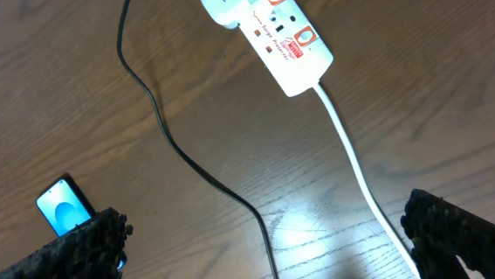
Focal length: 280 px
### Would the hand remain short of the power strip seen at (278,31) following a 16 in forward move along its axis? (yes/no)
No.

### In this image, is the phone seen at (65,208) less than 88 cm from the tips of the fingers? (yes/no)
Yes.

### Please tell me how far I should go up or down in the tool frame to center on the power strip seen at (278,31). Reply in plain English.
In the gripper's frame, the vertical correction needed to align with the power strip seen at (278,31) is 1.2 in up.

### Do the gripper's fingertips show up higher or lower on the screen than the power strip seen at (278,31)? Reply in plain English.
The gripper's fingertips are lower in the frame.

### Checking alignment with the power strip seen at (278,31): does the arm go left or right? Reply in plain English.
In the photo, the power strip seen at (278,31) is found to the right of the gripper.

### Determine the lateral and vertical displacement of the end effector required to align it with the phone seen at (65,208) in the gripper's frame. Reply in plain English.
To line the gripper up with the phone seen at (65,208) in its own frame, it should move 10.9 in left and 8.6 in down.

